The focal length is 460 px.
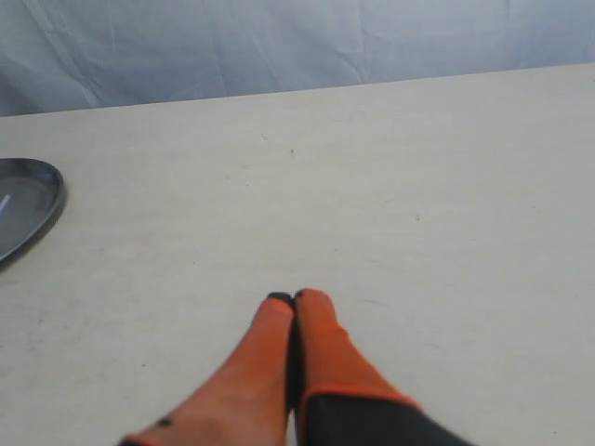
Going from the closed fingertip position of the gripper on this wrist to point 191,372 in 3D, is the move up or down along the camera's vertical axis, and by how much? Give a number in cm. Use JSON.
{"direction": "down", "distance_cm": 8.0}

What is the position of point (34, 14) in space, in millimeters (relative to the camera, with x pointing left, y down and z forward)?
(412, -300, 729)

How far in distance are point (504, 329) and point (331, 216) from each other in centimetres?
17.1

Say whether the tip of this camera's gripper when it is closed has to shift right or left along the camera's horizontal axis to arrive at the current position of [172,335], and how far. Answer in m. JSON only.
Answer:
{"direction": "left", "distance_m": 0.089}

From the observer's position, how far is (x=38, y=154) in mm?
614

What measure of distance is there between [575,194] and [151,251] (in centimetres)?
37.2

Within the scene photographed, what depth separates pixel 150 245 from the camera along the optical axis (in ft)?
1.381

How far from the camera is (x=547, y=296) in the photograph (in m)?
0.313

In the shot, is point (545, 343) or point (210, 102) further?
point (210, 102)

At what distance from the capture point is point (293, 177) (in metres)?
0.479

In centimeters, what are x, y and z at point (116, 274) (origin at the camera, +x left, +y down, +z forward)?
(15.4, 6.0, 39.6)

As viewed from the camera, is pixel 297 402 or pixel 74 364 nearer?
pixel 297 402

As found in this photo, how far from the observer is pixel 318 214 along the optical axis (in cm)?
42.2

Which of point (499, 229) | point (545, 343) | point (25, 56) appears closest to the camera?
point (545, 343)

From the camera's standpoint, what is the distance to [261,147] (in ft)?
1.781

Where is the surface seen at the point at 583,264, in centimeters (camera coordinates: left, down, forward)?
(-20.6, 4.3, 33.1)

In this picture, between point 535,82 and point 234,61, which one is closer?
point 535,82

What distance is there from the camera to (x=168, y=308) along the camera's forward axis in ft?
1.165

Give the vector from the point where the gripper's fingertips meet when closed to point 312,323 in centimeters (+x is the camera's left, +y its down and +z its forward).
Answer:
(-0.4, -0.7, -2.4)

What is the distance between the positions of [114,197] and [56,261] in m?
0.099

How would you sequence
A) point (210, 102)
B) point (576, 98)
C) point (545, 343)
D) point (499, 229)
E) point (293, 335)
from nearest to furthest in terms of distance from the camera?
point (293, 335), point (545, 343), point (499, 229), point (576, 98), point (210, 102)

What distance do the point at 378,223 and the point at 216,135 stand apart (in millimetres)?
275

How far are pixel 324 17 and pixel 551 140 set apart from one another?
14.70 inches

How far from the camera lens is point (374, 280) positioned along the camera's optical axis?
34.8 centimetres

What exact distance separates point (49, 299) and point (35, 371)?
2.84 inches

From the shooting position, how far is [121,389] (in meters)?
0.303

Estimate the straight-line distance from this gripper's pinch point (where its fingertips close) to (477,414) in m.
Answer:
0.191
